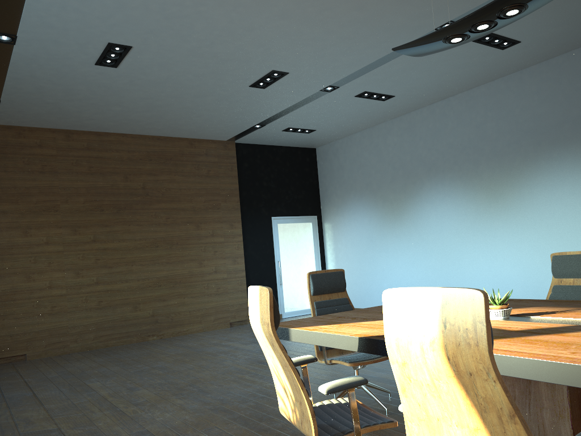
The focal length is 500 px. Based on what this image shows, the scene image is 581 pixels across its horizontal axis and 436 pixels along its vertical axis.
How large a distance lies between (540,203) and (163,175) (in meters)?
6.34

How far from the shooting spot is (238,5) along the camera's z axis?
4.85 metres

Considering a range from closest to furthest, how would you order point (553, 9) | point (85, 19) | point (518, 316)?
1. point (518, 316)
2. point (85, 19)
3. point (553, 9)

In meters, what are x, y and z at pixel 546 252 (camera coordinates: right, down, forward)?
(3.64, 0.16, 7.16)

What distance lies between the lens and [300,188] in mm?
11163

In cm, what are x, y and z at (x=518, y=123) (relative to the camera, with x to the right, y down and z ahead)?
(337, -173, 741)

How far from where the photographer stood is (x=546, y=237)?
23.5 feet

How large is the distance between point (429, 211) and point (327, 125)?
253 cm

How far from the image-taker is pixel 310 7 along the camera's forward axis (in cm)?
500

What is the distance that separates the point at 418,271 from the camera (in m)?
9.14

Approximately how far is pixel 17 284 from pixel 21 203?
1283 mm

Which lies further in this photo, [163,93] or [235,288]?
[235,288]

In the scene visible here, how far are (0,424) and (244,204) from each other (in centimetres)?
657

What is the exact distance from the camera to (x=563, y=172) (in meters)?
6.91

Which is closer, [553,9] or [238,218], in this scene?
[553,9]

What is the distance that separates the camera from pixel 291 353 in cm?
660

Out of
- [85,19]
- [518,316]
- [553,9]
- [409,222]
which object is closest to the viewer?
[518,316]

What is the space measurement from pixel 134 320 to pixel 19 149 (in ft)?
11.1

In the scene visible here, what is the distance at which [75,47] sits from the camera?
5442 millimetres

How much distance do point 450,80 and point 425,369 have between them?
22.6 ft

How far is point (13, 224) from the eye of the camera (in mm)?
7892

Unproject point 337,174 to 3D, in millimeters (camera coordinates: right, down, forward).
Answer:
(1026, -1444, 10888)

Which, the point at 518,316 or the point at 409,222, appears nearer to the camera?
the point at 518,316
